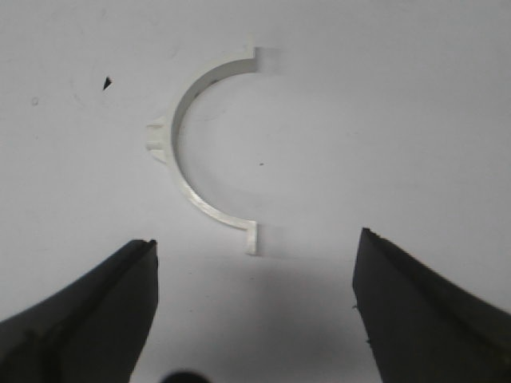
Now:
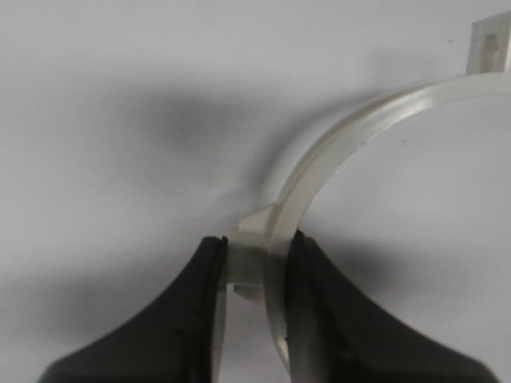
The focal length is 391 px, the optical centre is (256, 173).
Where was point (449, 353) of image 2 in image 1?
on the gripper
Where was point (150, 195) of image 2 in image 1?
[407, 113]
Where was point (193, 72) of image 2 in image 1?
[426, 52]
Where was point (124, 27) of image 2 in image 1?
[391, 33]
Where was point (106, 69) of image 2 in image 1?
[383, 52]
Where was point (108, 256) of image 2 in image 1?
[386, 144]
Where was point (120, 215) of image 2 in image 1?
[391, 123]
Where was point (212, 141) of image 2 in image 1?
[439, 86]
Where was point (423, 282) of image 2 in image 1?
out of view
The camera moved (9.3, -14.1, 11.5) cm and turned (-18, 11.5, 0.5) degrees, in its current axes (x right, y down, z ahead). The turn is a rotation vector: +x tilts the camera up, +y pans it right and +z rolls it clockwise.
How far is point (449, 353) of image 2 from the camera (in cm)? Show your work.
Match in image 1: it moves with the camera, so can't triangulate
Depth by eye ≈ 6.6 cm
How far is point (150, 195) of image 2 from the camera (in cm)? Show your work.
Match in image 1: (407, 113)
Lens distortion: small
With the camera's turn undone = (407, 113) rotated by (18, -11.5, -0.5) degrees = (331, -17)
Shift in y = -17 − 195 = -212 px
Pixels from centre = -17 − 173 = -190 px
Depth = (focal length × move down − pixels from centre × move ahead) ÷ shift = (391 × (-14.1) − (-190) × 11.5) ÷ (-212) = (-5513.1 − (-2185)) ÷ (-212) = -3328.1 ÷ (-212) = 15.7 cm
